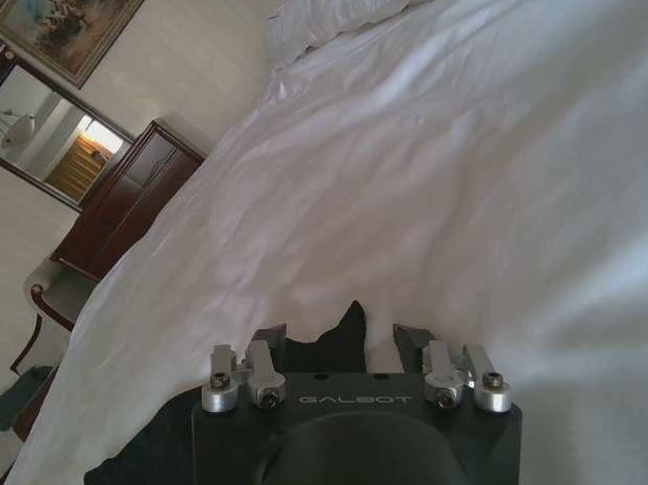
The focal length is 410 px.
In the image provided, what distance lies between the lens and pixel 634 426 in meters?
0.111

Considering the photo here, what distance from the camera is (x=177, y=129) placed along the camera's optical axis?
306.0 centimetres

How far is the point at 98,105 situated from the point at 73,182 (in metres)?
0.582

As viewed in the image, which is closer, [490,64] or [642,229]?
[642,229]

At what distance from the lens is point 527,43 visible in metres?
0.276

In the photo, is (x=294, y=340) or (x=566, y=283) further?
(x=294, y=340)

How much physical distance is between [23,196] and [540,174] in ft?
11.583

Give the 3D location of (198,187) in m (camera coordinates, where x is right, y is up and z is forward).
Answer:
(-0.309, 0.135, 1.007)

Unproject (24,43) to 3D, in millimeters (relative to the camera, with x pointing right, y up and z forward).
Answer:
(-1935, 1291, 2623)

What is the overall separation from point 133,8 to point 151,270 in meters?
2.705

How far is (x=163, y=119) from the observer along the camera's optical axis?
3.009 metres

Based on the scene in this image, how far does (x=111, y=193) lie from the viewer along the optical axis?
2639 mm

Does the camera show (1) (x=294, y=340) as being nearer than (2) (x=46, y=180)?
Yes

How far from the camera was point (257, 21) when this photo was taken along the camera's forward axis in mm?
2991

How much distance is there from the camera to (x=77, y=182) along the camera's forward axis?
2940mm

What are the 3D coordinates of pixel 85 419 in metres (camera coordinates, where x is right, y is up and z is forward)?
(-0.318, -0.238, 0.540)

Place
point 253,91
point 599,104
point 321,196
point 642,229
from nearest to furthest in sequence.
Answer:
1. point 642,229
2. point 599,104
3. point 321,196
4. point 253,91

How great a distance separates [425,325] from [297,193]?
0.278 m

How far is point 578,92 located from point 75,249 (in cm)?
305.2

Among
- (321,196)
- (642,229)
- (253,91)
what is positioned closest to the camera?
(642,229)

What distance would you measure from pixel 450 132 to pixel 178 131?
3.112 meters

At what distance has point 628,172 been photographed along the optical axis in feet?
0.487

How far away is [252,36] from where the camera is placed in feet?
9.884
